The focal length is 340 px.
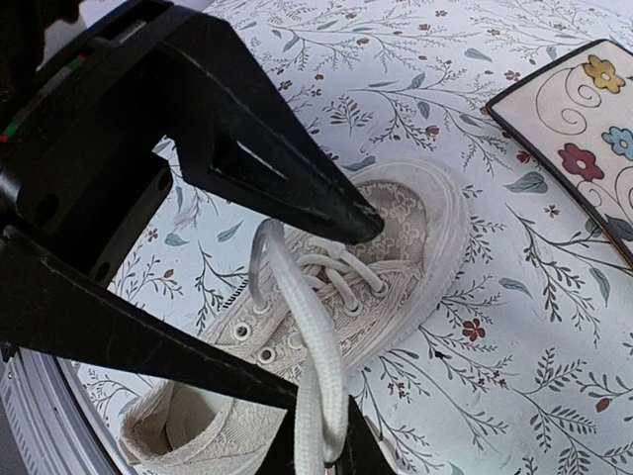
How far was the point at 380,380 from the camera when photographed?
0.189 m

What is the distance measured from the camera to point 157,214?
0.317m

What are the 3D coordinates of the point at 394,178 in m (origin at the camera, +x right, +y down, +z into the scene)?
(0.043, -0.033, 0.187)

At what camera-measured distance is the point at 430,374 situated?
0.595 feet

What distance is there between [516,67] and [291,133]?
0.297 m

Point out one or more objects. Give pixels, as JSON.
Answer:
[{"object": "doubled white lace", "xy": [315, 357]}]

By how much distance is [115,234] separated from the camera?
0.095 meters

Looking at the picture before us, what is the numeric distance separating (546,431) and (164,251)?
327mm

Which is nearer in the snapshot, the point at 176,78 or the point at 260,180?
the point at 176,78

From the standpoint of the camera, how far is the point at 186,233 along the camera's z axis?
0.957 feet

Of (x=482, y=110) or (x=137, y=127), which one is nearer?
(x=137, y=127)

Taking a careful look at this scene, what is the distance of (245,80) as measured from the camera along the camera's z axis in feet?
0.264

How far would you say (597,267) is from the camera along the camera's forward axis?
6.66 inches

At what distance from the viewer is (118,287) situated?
29.2cm

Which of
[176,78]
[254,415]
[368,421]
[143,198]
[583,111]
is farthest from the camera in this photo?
[583,111]

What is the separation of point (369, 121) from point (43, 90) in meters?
0.258

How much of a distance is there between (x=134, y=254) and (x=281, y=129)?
285 millimetres

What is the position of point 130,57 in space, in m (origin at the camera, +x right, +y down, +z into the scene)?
(-0.047, -0.045, 0.068)
